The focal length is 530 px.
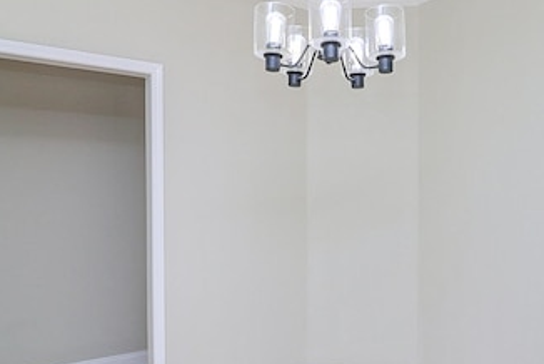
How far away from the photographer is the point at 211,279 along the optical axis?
3533 mm

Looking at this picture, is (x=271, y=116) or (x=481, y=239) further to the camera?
(x=271, y=116)

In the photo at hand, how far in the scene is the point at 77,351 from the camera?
4.33 meters

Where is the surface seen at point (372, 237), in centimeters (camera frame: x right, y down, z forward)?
(75, 41, 377)

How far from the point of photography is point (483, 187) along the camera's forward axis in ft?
10.5

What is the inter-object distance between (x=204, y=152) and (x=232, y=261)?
75 centimetres

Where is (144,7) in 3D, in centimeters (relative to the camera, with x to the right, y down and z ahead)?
(-74, -104, 338)

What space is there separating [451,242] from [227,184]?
1561mm

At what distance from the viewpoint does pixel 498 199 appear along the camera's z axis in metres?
3.10

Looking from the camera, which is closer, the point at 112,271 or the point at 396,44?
the point at 396,44

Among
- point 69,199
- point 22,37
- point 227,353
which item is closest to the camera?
point 22,37

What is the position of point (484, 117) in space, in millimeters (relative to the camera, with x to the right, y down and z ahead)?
(1347, -407, 3208)

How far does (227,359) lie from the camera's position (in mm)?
3575

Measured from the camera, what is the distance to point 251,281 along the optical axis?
3.68 m

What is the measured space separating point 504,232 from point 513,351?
2.38 ft

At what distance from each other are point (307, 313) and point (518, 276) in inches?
62.5

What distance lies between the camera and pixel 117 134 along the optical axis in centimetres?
458

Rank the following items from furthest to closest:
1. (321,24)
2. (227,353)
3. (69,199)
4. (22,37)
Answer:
(69,199), (227,353), (22,37), (321,24)

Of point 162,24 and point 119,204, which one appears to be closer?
point 162,24

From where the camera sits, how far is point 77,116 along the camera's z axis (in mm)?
4422

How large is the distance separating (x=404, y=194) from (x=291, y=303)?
1.15 m

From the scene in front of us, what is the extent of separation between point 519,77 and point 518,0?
454mm

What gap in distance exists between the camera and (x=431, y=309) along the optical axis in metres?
3.56
